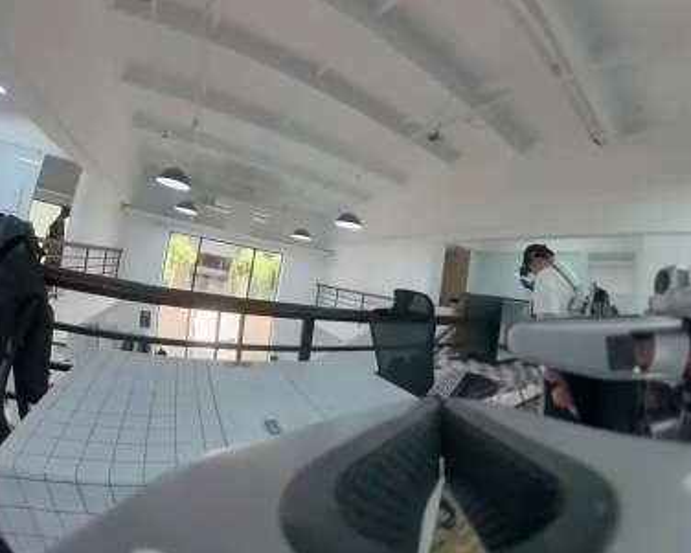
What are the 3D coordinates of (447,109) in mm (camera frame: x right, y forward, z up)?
(1254, 3171, 2276)

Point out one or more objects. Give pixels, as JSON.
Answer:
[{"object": "table", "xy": [153, 427]}]

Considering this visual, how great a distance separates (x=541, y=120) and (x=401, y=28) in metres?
2.06

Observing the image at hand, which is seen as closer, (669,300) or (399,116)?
(669,300)

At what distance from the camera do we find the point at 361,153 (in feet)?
16.06

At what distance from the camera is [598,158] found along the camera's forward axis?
2.37 m

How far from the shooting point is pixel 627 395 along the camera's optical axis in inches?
4.43

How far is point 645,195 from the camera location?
6.111 feet

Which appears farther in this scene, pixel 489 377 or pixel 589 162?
pixel 589 162

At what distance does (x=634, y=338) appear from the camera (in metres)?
0.09

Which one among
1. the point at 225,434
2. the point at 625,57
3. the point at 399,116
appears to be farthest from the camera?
the point at 399,116

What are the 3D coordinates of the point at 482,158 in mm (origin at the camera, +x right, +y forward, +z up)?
(2171, 3931, 1977)

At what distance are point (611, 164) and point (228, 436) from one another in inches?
166.73

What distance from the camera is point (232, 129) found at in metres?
4.57

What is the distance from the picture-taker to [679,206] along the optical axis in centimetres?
152.9

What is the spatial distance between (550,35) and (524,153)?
2181 mm

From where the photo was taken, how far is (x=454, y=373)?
1.48 metres

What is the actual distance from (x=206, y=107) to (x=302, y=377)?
442.9 cm
